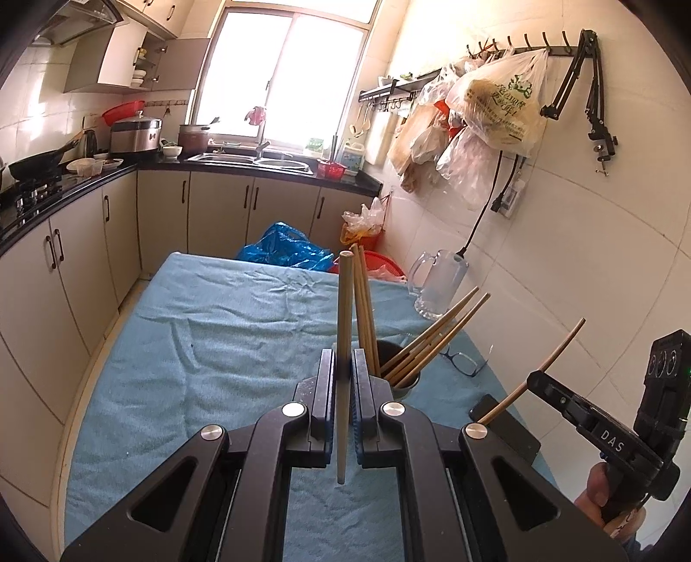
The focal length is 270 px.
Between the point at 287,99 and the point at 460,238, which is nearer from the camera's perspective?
the point at 460,238

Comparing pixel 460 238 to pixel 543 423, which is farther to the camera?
pixel 460 238

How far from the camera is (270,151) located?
5.340 ft

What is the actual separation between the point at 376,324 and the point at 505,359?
386 mm

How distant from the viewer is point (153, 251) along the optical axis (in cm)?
132.4

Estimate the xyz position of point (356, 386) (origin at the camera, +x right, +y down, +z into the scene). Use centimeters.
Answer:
(0.4, 3.5, 9.1)

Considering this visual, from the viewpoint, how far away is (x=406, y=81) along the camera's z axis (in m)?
0.960

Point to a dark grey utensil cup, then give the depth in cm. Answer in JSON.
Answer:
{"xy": [403, 381], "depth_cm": 29.8}

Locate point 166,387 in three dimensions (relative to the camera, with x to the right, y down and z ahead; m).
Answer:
(-0.231, 0.130, 0.274)

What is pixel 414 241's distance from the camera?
1087 millimetres

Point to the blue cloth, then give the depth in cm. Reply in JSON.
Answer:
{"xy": [241, 328], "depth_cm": 41.3}

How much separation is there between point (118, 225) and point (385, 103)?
68.22 inches

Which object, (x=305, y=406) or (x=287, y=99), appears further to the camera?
(x=287, y=99)

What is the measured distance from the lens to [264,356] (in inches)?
15.00

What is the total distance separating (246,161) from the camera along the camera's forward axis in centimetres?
144.8

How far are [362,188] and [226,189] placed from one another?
76.3cm

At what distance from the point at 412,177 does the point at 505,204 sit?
0.514 m

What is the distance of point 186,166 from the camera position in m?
1.132

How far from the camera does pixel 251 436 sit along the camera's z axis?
6.4cm
